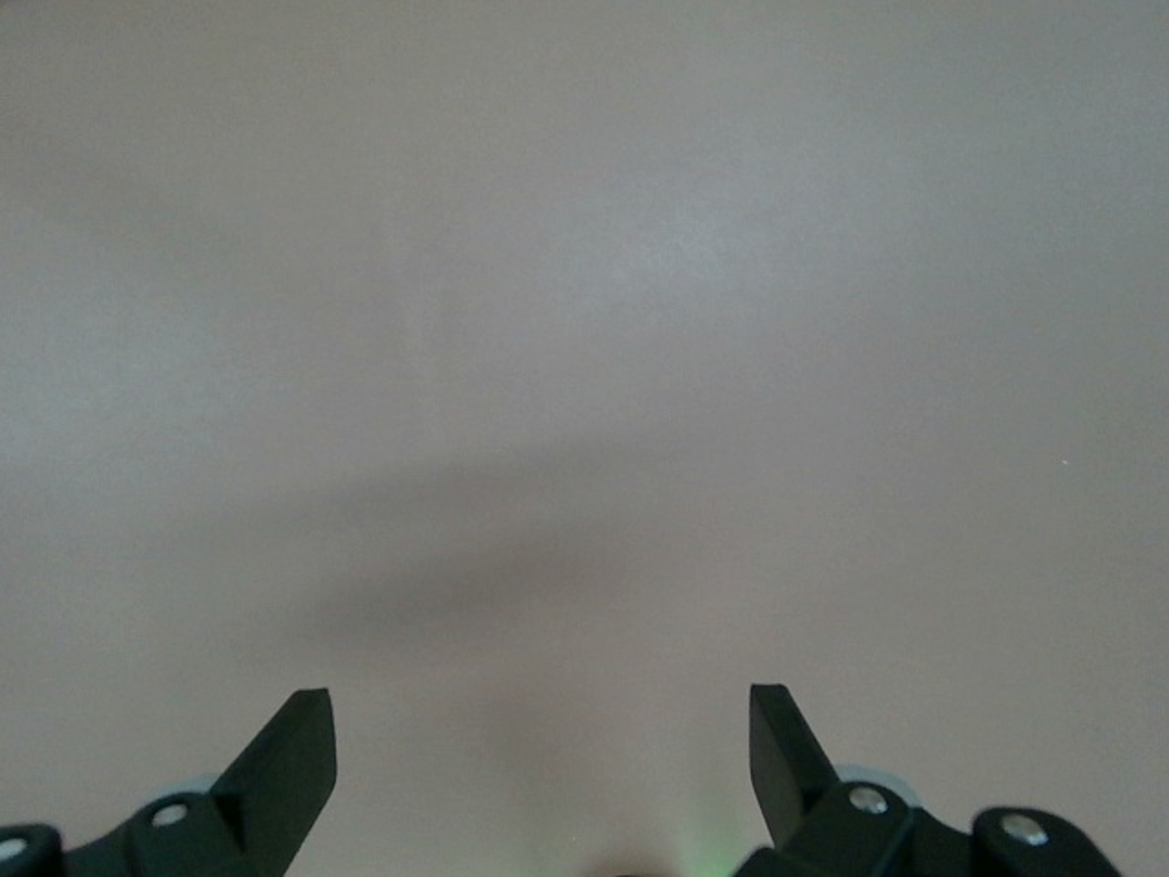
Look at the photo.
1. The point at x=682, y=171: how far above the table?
The point at x=682, y=171 is 0.0 in above the table.
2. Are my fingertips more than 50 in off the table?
no
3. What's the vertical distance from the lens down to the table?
The lens's height over the table is 25.4 in.
